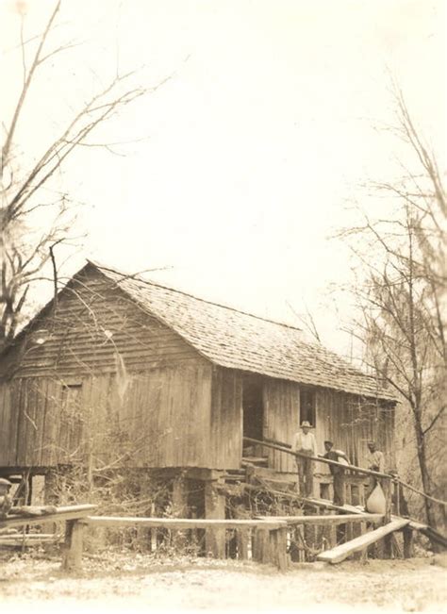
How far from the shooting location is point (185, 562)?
41.7 ft

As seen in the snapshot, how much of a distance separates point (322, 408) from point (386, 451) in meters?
4.42

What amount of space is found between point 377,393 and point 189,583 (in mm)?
14492

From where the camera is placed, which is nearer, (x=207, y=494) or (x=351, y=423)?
(x=207, y=494)

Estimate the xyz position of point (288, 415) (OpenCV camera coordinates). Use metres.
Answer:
(1.79, 3.00, 19.25)

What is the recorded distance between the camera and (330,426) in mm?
21047

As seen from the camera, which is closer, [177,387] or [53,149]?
[53,149]

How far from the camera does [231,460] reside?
55.1ft

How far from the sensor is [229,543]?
1816cm

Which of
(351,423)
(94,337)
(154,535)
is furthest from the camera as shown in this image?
(351,423)

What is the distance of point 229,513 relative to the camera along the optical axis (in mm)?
18375

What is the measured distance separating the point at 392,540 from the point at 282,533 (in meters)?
6.71

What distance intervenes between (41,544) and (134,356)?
5.61 metres

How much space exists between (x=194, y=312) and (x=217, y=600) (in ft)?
40.0

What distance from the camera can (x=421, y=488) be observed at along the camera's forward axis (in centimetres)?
2858

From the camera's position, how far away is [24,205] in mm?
13930

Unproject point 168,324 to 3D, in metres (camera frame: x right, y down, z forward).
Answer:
(-1.34, 0.44, 16.92)

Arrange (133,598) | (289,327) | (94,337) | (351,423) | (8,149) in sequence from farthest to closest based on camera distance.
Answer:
(289,327)
(351,423)
(94,337)
(8,149)
(133,598)

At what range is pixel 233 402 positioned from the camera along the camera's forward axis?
17266 mm

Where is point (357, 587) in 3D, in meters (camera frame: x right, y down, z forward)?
(1.87, 3.89, 9.67)

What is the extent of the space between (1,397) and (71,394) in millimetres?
2412

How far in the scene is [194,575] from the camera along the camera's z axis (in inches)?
395

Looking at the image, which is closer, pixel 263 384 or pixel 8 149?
pixel 8 149
